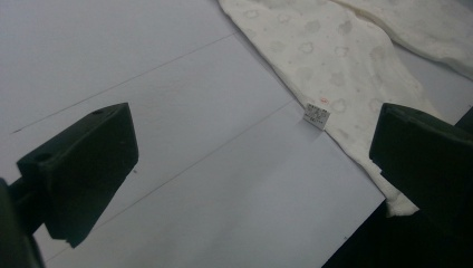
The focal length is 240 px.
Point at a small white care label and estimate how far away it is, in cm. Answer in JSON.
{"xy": [316, 115], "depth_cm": 19.6}
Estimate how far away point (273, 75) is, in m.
0.226
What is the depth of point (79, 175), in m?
0.061
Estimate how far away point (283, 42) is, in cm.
24.1
